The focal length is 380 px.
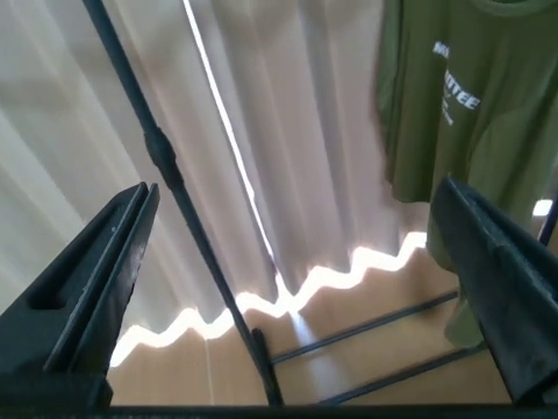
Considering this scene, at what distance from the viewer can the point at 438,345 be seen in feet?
3.49

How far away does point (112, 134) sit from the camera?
2.314 ft

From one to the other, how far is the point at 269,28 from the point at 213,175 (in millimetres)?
312

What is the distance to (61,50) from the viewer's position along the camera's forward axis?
59.7 cm

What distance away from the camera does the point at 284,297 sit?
1.17 meters

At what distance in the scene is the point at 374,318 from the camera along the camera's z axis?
45.08 inches

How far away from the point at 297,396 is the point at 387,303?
38.6 centimetres

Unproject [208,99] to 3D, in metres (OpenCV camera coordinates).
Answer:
(-0.132, -0.206, 0.706)

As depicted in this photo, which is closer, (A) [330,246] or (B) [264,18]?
(B) [264,18]

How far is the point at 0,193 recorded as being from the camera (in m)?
0.73

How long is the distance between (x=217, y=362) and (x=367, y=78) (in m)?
0.89

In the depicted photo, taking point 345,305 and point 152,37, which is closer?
point 152,37

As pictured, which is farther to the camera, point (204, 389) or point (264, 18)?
point (204, 389)

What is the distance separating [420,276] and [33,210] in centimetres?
107.5

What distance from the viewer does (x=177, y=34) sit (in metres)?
0.62

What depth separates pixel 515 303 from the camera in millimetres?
101

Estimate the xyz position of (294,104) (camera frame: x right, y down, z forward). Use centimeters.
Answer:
(3.0, -20.9, 75.6)

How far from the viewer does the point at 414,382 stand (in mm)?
1008

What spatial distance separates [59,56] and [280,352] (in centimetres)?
91.9

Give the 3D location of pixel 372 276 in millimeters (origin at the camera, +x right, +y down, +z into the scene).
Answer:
(302, 216, 1243)

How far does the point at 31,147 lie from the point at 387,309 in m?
1.01
